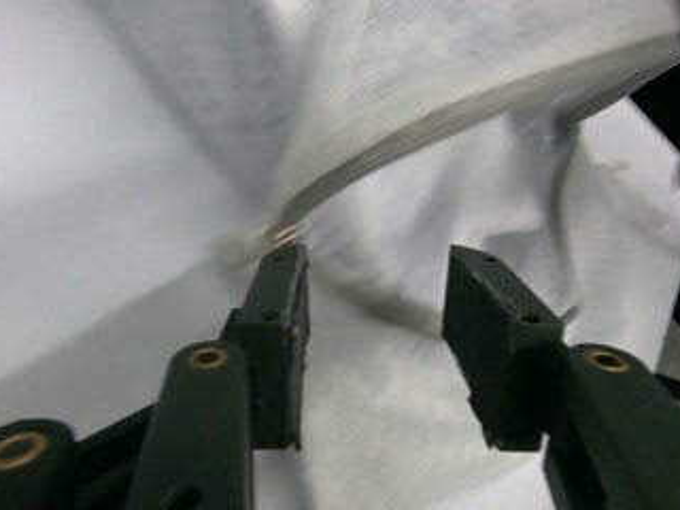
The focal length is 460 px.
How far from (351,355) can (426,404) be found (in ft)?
0.103

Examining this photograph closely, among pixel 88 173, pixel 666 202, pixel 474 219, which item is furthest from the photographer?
pixel 666 202

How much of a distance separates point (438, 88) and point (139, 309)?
0.311ft

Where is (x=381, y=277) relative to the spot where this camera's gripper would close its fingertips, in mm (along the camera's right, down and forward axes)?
(5, 0, 42)

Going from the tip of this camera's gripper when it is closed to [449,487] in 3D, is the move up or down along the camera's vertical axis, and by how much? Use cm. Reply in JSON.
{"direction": "down", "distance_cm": 6.6}

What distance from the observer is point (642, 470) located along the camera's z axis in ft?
0.163

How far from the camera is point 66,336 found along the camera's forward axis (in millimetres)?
113

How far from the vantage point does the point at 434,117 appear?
104 mm

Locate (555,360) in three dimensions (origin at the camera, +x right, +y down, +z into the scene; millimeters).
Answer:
(34, 17, 73)

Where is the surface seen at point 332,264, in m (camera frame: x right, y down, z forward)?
(-0.002, 0.003, 0.151)

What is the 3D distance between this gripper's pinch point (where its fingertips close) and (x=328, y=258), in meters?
0.040

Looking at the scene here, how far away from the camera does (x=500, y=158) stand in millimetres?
226

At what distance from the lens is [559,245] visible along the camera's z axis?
0.222 metres

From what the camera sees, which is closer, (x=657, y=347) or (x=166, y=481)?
(x=166, y=481)

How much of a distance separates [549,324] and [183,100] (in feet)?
0.457

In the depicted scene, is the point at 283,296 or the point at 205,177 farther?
the point at 205,177

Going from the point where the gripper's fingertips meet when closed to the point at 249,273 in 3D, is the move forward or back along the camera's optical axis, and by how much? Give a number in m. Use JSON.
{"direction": "forward", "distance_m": 0.030}

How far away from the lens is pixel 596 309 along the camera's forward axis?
219 mm

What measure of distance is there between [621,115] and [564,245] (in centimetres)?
18.5

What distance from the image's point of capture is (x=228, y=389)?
62mm

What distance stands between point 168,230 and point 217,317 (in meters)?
0.030

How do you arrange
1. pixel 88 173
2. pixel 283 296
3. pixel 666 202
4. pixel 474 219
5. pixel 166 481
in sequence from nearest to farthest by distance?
pixel 166 481 → pixel 283 296 → pixel 88 173 → pixel 474 219 → pixel 666 202

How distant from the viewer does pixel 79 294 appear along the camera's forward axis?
118mm

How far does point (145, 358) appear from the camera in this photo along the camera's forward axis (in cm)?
11.9

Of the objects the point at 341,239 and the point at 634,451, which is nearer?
the point at 634,451

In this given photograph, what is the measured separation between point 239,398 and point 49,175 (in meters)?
0.104

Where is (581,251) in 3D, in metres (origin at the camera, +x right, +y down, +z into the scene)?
(0.122, -0.002, 0.232)
